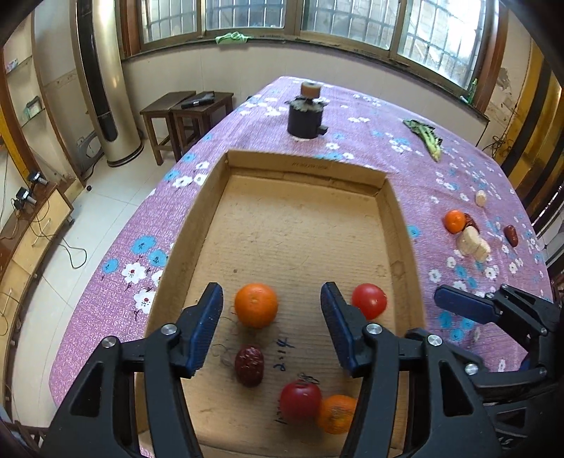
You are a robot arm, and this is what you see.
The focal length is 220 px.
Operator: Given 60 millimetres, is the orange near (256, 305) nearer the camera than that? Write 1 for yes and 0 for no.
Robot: 0
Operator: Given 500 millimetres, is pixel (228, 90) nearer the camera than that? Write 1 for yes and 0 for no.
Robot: 0
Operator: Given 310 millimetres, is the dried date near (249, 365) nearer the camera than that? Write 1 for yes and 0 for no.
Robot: 1
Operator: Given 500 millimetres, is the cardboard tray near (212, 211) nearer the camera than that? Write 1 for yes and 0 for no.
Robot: 1
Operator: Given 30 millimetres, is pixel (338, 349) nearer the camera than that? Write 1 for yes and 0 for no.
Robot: 0
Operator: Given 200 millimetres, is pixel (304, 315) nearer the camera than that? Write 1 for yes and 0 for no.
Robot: 1
